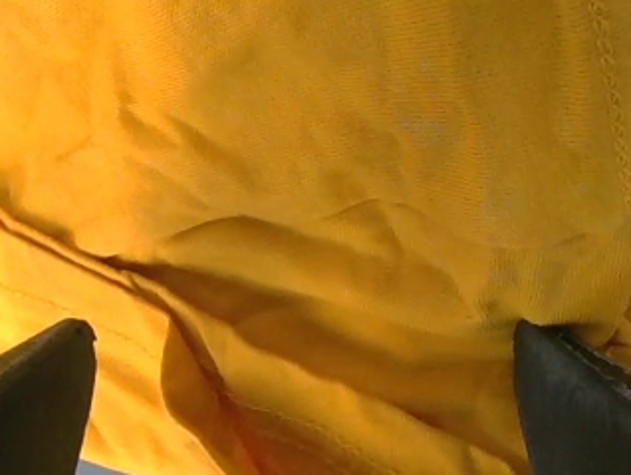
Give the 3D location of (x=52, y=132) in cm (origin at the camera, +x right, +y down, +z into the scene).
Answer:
(-5.4, -2.2, 16.0)

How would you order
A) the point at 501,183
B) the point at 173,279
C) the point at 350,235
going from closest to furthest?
the point at 501,183 → the point at 350,235 → the point at 173,279

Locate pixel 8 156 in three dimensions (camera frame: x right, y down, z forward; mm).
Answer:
(-66, -18, 167)

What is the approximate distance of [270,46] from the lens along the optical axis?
12.4 cm

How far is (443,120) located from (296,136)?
0.027 meters

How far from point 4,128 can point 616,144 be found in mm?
122

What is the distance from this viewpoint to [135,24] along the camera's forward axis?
134 millimetres

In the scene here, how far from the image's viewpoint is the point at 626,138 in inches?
4.12

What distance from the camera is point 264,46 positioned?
0.407 ft

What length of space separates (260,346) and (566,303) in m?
0.062

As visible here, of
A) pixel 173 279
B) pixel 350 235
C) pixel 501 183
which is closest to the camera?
pixel 501 183

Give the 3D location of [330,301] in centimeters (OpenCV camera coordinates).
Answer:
(0.3, 1.2, 15.3)

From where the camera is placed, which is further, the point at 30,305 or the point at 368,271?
the point at 30,305

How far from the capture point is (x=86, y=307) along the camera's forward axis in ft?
0.551

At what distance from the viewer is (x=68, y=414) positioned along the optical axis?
0.133 metres

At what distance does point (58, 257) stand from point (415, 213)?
8.0cm

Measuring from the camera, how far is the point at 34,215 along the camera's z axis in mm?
168

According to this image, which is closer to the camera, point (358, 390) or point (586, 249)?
point (586, 249)

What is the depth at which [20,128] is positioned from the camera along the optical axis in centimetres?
16.3

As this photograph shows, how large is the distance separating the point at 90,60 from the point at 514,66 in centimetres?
8.1

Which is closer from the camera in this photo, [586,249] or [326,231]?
[586,249]

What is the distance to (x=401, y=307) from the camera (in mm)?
141

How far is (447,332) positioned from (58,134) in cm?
8.7
